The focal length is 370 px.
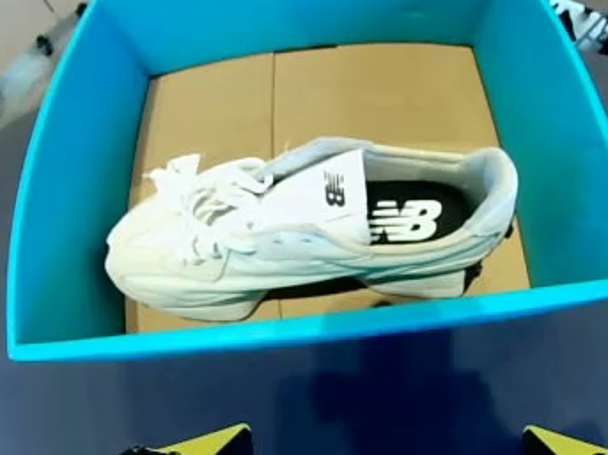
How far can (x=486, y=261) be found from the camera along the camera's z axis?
281 mm

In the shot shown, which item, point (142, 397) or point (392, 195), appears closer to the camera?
point (392, 195)

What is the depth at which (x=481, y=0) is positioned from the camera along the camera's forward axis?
286 mm

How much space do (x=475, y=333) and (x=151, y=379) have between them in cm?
27.8

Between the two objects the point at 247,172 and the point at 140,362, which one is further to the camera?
the point at 140,362

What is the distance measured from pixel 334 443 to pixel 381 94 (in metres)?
0.312

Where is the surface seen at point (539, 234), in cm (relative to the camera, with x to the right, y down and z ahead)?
(18.5, -0.1, 25.5)

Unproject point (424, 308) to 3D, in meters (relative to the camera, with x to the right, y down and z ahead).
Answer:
(0.049, 0.033, 0.145)

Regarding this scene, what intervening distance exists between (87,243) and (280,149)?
0.183 m

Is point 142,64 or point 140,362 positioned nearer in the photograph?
point 140,362

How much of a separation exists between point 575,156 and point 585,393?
213 millimetres

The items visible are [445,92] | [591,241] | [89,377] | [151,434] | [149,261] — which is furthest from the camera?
[445,92]

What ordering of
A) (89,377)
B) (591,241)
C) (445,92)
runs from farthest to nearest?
1. (445,92)
2. (89,377)
3. (591,241)

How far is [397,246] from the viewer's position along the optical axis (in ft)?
0.657

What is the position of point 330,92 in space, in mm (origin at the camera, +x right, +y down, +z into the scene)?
(20, -131, 345)

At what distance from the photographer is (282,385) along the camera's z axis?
27.3 centimetres

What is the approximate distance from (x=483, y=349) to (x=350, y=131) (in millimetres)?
221

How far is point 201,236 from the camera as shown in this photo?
213 mm

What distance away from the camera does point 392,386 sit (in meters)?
0.262

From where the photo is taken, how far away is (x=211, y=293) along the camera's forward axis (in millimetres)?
233

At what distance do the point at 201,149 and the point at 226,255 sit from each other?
16.7 centimetres

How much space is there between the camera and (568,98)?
19.9 cm

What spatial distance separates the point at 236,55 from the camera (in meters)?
0.368
